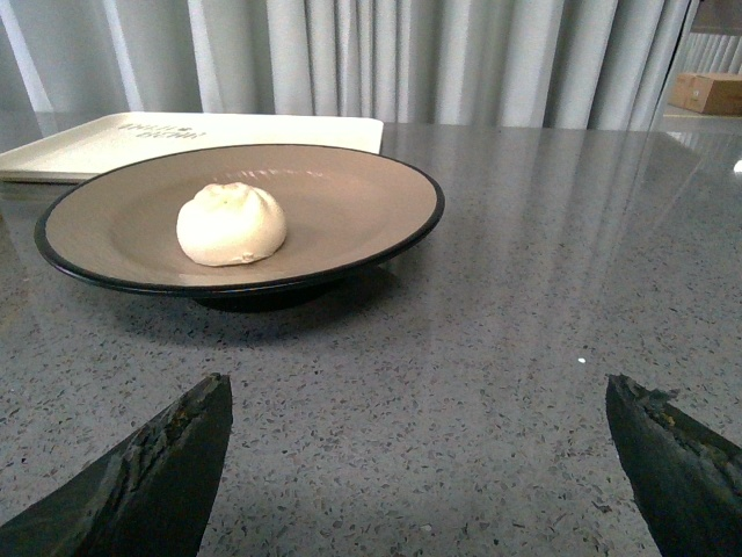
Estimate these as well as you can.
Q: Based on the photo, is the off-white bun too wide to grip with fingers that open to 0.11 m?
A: No.
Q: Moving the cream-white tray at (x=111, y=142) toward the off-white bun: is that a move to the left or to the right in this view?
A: Right.
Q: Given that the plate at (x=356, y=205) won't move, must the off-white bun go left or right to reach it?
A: Right.
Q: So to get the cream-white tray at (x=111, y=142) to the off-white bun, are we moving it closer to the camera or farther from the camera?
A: Closer.
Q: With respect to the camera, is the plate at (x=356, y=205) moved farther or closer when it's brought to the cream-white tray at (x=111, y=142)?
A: Farther.
